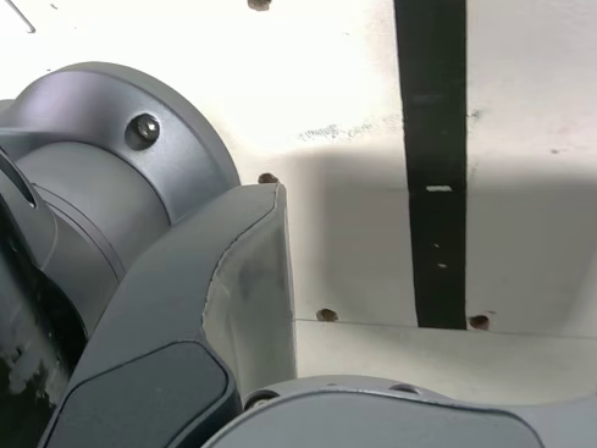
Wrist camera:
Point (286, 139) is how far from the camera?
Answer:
17.4 centimeters
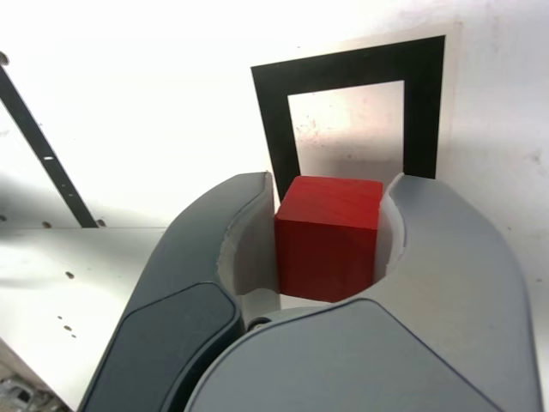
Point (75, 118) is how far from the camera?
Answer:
23.2 centimeters
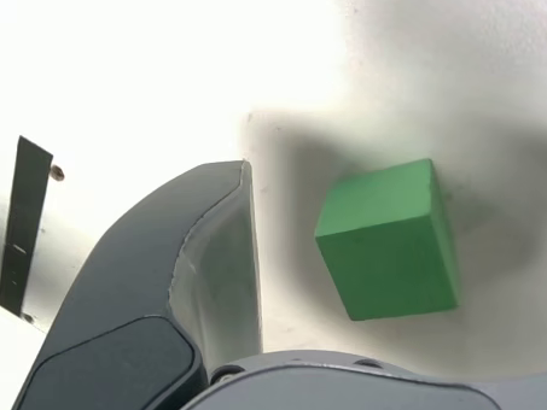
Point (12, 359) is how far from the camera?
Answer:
34.9 centimeters
